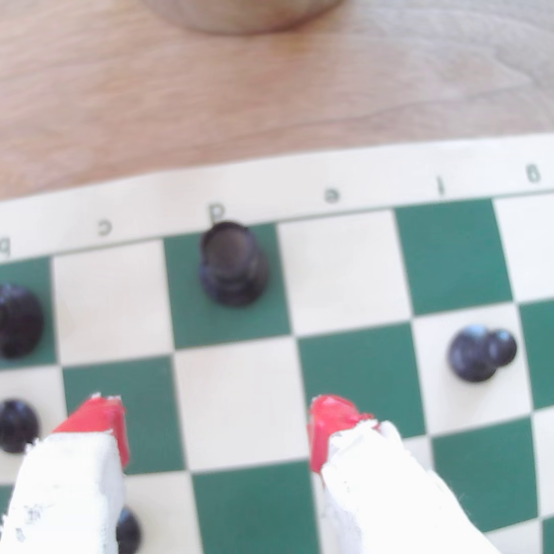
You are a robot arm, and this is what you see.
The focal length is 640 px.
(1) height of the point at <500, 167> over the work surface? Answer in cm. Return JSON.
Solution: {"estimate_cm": 0.0}
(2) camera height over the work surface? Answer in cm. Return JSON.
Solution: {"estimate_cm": 19.7}
